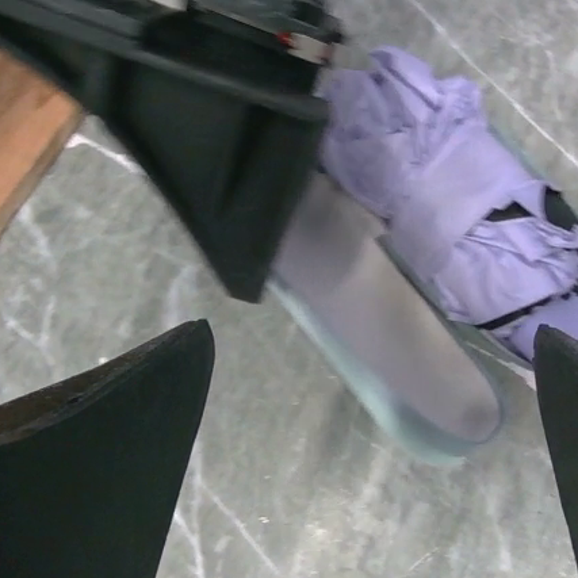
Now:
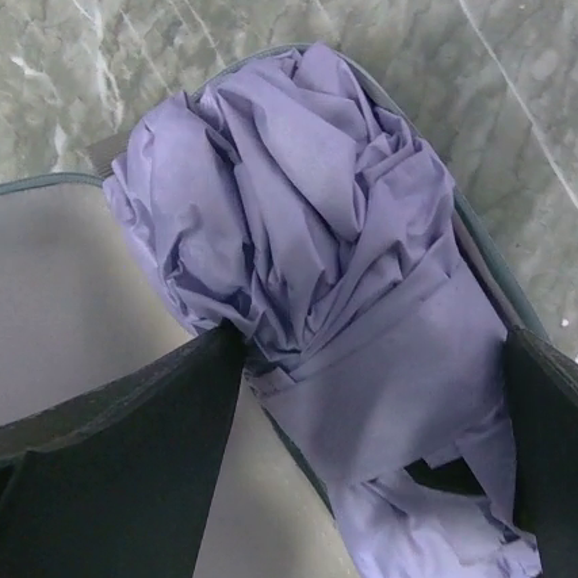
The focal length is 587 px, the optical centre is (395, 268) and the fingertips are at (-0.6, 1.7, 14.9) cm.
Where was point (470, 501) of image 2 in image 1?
[525, 221]
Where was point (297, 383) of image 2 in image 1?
[404, 200]
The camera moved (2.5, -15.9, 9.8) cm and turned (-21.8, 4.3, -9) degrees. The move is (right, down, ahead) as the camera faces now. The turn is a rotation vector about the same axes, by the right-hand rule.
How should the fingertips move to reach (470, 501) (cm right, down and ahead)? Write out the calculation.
Match in image 1: (525, 221)
Lens distortion: small
Without the rotation = (525, 221) rotated by (21.8, -4.3, 9) degrees = (515, 1)
Disparity in y = 1 - 501 = -500 px
Pixels from centre = 1 - 268 = -267 px
Depth = (focal length × move down - pixels from centre × move ahead) / disparity = (587 × (-15.9) - (-267) × 9.8) / (-500) = (-9333.3 - (-2616.6)) / (-500) = -6716.7 / (-500) = 13.4 cm
Right of the camera = (x - centre x) × depth / focal length = (470 - 395) × 13.4 / 587 = 1.7 cm
Down from the camera = (y - centre y) × depth / focal length = (501 - 268) × 13.4 / 587 = 5.3 cm
From the fingertips = (right, down, depth) - fingertips = (1.7, 5.3, 13.4) - (-0.6, 1.7, 14.9) = (2.3, 3.6, -1.5) cm
Between the fingers? maybe
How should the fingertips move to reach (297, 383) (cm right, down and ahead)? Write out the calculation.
Match in image 1: (404, 200)
Lens distortion: small
Without the rotation = (404, 200) rotated by (21.8, -4.3, 9) degrees = (389, -50)
Disparity in y = -50 - 383 = -433 px
Pixels from centre = -50 - 268 = -318 px
Depth = (focal length × move down - pixels from centre × move ahead) / disparity = (587 × (-15.9) - (-318) × 9.8) / (-433) = (-9333.3 - (-3116.4)) / (-433) = -6216.9 / (-433) = 14.4 cm
Right of the camera = (x - centre x) × depth / focal length = (297 - 395) × 14.4 / 587 = -2.4 cm
Down from the camera = (y - centre y) × depth / focal length = (383 - 268) × 14.4 / 587 = 2.8 cm
From the fingertips = (right, down, depth) - fingertips = (-2.4, 2.8, 14.4) - (-0.6, 1.7, 14.9) = (-1.8, 1.1, -0.5) cm
Between the fingers? yes
